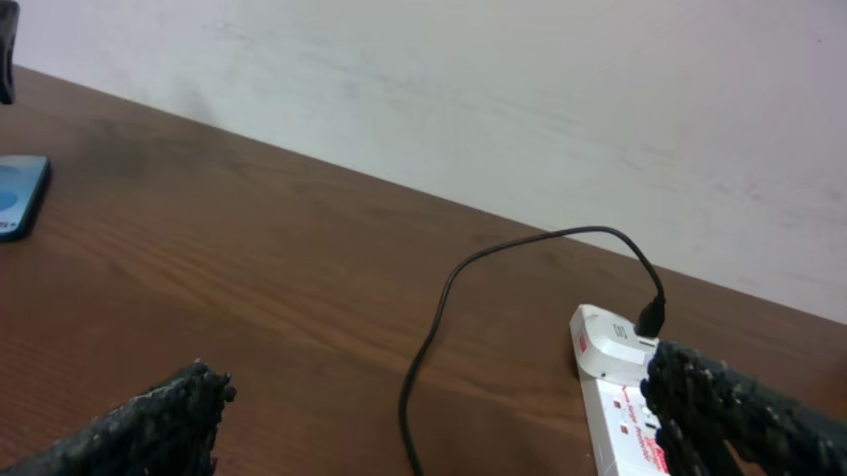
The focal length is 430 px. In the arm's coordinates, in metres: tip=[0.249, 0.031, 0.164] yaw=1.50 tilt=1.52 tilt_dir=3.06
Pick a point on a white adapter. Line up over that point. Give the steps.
White adapter: pixel (613, 352)
Going straight down, the gripper lands: below the image
Error right in the image ≈ 0.173 m
Error up in the image ≈ 0.176 m
Image right, in the arm's axes = (cos(yaw), sin(yaw)) = (cos(1.50), sin(1.50)) = (0.071, 0.997)
Image up, in the arm's axes = (-sin(yaw), cos(yaw)) = (-0.997, 0.071)
Move = error right × image right + error up × image up = 0.173 × (0.071, 0.997) + 0.176 × (-0.997, 0.071) = (-0.163, 0.185) m
Goal = tip + move = (0.249, 0.031) + (-0.163, 0.185) = (0.086, 0.216) m
Distance to move = √((-0.163)² + 0.185²) = 0.247 m
Lined up already (within 0.02 m)? 0.247 ≥ 0.02, so no
